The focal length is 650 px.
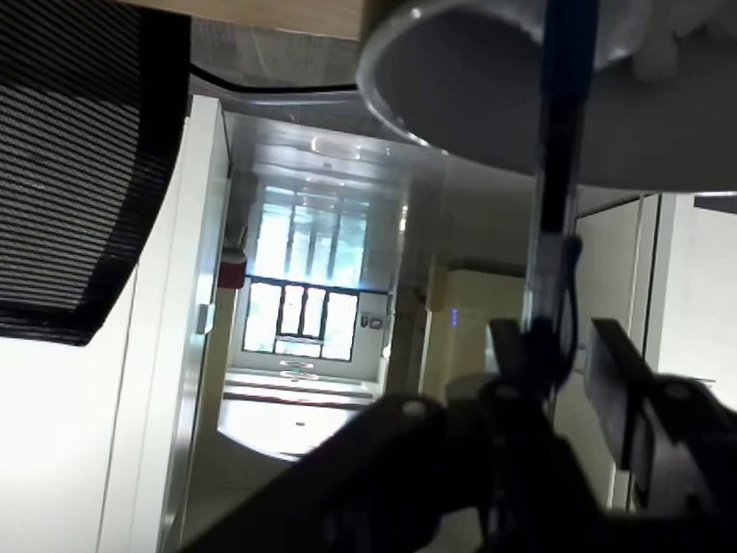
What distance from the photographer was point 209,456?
4298 millimetres

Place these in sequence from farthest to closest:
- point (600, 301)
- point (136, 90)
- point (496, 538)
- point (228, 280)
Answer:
point (228, 280) → point (600, 301) → point (136, 90) → point (496, 538)

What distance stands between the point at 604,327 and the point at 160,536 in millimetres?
3065

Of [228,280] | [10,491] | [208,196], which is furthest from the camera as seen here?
[228,280]

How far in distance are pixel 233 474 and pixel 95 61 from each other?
4.070 m

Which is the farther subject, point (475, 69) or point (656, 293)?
point (656, 293)

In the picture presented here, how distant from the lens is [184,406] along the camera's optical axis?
3.094 metres

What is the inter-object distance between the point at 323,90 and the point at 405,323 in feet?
13.898

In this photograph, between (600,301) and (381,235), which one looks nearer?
(600,301)

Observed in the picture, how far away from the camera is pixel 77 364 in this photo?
2.709 meters

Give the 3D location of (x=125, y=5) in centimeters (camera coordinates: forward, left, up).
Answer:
(57.6, 20.2, 22.6)

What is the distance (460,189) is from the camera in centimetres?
402.1

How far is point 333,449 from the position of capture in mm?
109

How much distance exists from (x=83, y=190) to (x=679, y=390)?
60.4 cm

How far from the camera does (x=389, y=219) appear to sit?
460.3cm

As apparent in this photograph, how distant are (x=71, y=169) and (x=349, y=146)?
2931 millimetres

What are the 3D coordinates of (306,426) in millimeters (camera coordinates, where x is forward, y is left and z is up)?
(4728, 440, -1080)

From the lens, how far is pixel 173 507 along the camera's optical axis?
10.571 feet

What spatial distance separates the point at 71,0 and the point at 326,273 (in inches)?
169.85

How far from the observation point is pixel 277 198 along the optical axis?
4.541 meters

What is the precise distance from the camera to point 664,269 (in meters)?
3.205

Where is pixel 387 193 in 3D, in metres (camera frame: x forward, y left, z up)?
(4.345, -0.130, 0.544)

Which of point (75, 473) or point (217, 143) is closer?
point (75, 473)
